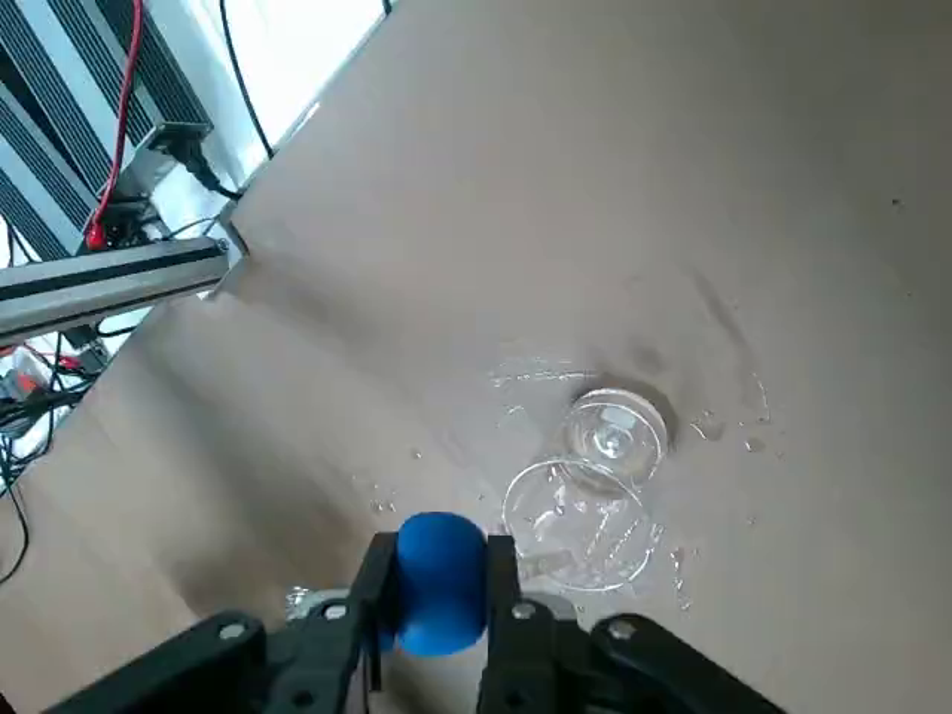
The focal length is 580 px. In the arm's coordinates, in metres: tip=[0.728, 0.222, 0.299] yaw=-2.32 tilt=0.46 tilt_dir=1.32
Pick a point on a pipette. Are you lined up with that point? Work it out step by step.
Pipette: pixel (442, 585)
Going straight down, the gripper lands at: (631, 314)
Error right in the picture ≈ 0.010 m (measured parallel to the ground, though from here the point appears left of the landing spot)
Error up in the picture ≈ 0.012 m (measured parallel to the ground, though from here the point appears below the landing spot)
Picture right, in the arm's axes = (cos(yaw), sin(yaw)) = (cos(-2.32), sin(-2.32)) = (-0.681, -0.732)
Picture up, in the arm's axes = (-sin(yaw), cos(yaw)) = (0.732, -0.681)
Move = error right × picture right + error up × picture up = 0.010 × (-0.681, -0.732) + 0.012 × (0.732, -0.681) = (0.002, -0.015) m
New position = tip + move = (0.728, 0.222) + (0.002, -0.015) = (0.730, 0.207) m
Length of the move = √(0.002² + (-0.015)²) = 0.015 m
Lined up (within 0.02 m)? 0.015 < 0.02, so yes
